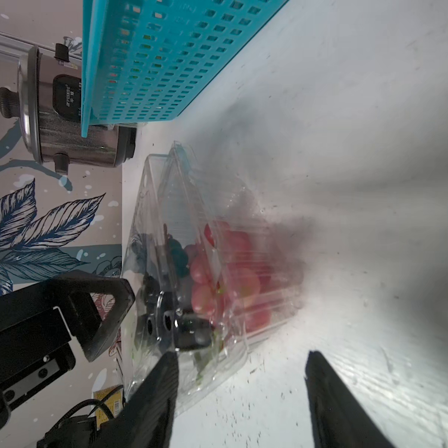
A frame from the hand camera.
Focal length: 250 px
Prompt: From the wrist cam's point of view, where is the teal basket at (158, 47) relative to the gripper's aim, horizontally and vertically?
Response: 2.4 in left; 4.4 in up

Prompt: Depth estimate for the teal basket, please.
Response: approx. 6.9 in

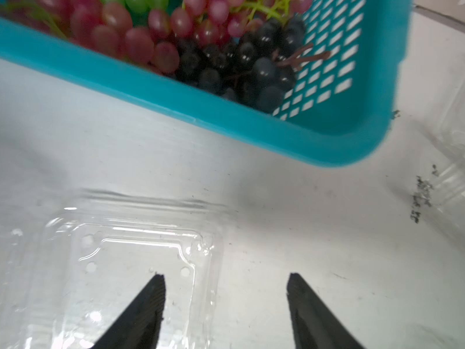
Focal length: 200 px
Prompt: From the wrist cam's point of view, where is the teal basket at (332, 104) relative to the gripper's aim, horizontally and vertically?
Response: 2.4 in right; 2.7 in up

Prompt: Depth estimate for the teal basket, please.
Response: approx. 4.5 in

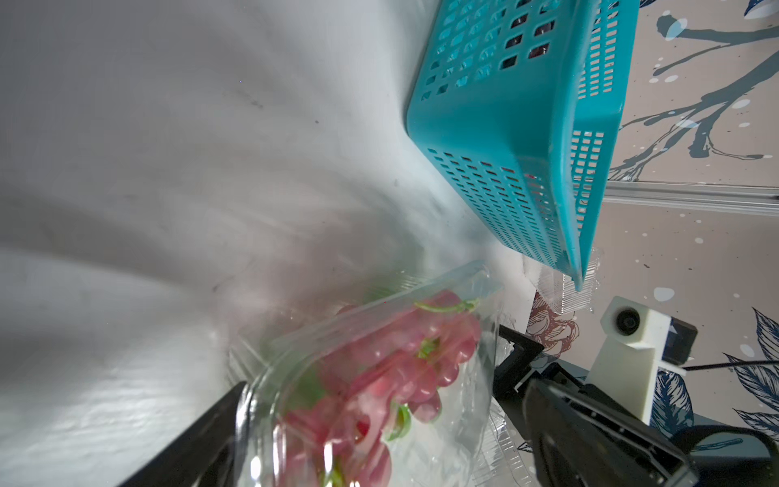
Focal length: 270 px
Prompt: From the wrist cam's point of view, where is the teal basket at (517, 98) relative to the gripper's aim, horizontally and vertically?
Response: 2.2 in right; 3.3 in up

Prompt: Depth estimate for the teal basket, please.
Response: approx. 4.6 in

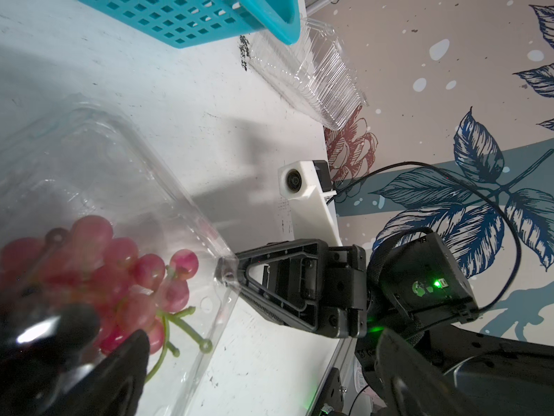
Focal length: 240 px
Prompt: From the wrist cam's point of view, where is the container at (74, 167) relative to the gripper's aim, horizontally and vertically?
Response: 4.5 in left; 1.7 in up

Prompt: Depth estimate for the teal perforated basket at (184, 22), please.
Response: approx. 6.7 in

